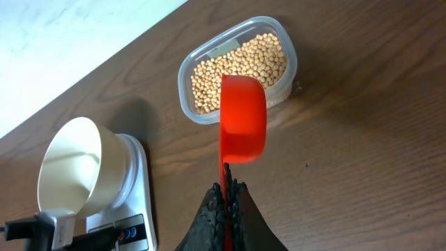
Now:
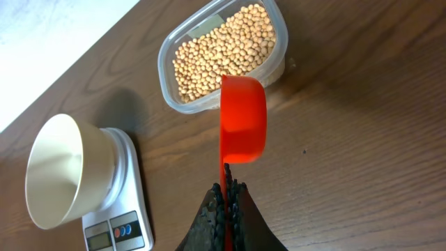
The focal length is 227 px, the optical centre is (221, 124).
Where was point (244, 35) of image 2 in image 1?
[258, 58]
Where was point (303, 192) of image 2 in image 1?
[304, 203]
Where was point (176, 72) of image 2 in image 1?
[193, 86]
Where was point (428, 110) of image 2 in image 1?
[416, 134]
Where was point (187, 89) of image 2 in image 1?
[202, 102]
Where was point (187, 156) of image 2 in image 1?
[196, 164]
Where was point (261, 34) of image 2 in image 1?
[273, 59]
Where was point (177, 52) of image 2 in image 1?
[195, 69]
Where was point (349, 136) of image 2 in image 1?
[347, 153]
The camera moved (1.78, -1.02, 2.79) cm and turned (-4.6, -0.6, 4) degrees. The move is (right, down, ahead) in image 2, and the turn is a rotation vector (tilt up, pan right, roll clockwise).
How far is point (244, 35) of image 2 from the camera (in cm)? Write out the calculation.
Match in image 1: (258, 58)
Lens distortion: small
Corrected for the turn = (258, 58) rotated by (4.6, 0.6, -4) degrees = (256, 35)
Parallax in x = 256 - 244 = 12 px
Pixels from centre = 256 - 221 = 35 px
Depth = (focal length * move right - pixels from centre * move ahead) / parallax = (227 * 1.78 - 35 * 2.79) / 12 = (404.06 - 97.65) / 12 = 306.41 / 12 = 25.5 cm
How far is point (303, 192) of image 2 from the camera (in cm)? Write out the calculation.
Match in image 1: (304, 203)
Lens distortion: small
Corrected for the turn = (304, 203) rotated by (4.6, 0.6, -4) degrees = (309, 177)
Parallax in y = 177 - 192 = -15 px
Pixels from centre = 177 - 124 = 53 px
Depth = (focal length * move down - pixels from centre * move ahead) / parallax = (227 * (-1.02) - 53 * 2.79) / (-15) = (-231.54 - 147.87) / (-15) = -379.41 / (-15) = 25.3 cm
